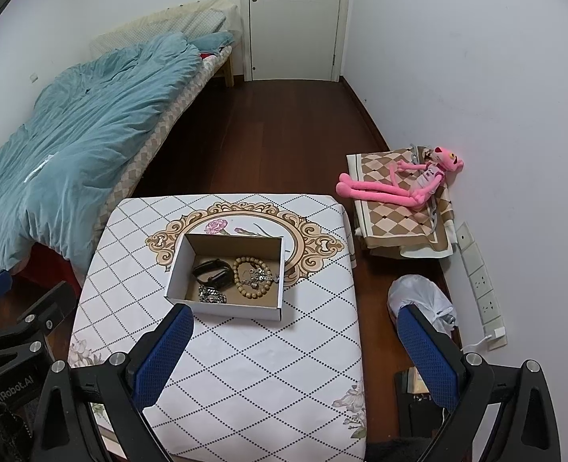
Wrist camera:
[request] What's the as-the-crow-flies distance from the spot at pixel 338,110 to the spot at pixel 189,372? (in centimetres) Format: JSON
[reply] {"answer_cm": 190.4}
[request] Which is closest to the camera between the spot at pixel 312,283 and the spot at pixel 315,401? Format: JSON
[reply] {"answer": "spot at pixel 315,401"}
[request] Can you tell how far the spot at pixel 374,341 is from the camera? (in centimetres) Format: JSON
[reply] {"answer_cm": 75.7}
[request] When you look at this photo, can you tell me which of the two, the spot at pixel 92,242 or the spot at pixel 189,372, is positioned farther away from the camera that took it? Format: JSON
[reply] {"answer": "spot at pixel 92,242"}
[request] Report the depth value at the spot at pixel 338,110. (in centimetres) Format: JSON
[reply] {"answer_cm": 172.3}
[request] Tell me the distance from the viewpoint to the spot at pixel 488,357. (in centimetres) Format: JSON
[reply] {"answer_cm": 48.9}
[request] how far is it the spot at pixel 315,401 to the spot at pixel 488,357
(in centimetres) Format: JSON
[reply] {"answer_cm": 63.2}
